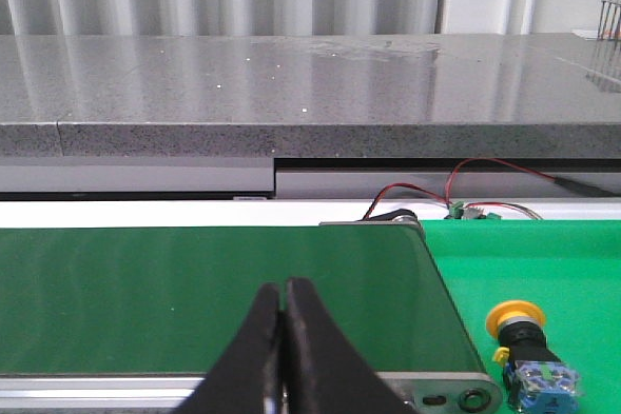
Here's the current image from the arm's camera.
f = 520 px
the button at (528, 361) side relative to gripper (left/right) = Right.
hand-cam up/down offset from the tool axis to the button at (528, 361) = 15 centimetres down.
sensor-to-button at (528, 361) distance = 32 centimetres.
